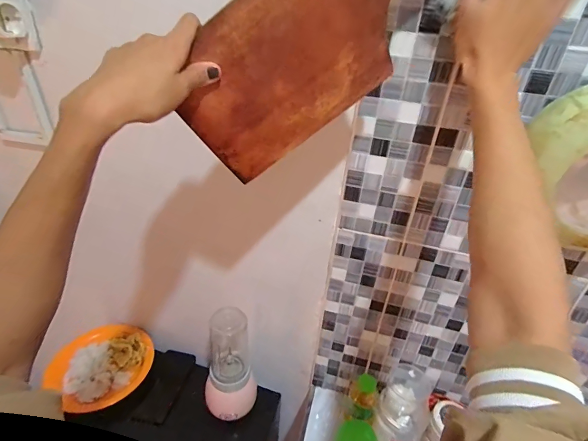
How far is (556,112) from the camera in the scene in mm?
374

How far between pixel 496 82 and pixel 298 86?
18.9 centimetres

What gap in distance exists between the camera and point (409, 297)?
1.910 ft

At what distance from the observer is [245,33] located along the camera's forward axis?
12.76 inches

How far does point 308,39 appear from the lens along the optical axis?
34.0 centimetres

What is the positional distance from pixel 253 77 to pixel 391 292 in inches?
16.06

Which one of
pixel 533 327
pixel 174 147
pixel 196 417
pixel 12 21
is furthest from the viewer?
pixel 174 147

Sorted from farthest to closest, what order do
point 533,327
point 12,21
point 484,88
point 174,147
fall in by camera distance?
point 174,147
point 12,21
point 484,88
point 533,327

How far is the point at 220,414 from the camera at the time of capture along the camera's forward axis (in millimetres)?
678

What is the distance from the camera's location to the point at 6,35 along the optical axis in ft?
1.632

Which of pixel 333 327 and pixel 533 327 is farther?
pixel 333 327

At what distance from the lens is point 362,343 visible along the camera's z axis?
25.97 inches

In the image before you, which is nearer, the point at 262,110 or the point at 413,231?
the point at 262,110

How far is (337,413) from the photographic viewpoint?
2.299ft

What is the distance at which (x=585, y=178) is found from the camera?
15.46 inches

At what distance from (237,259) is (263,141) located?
1.012 ft

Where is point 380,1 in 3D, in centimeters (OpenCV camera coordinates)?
(8.2, -20.7, 33.7)

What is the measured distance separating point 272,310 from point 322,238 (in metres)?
0.203

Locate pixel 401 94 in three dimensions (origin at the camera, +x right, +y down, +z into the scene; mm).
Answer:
(131, -153, 435)

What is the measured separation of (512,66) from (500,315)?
0.779 feet

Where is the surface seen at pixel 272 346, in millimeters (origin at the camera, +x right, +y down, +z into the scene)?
(-45, 258, 724)

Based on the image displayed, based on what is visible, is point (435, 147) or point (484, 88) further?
point (435, 147)

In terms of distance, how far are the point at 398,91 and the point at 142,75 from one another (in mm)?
296
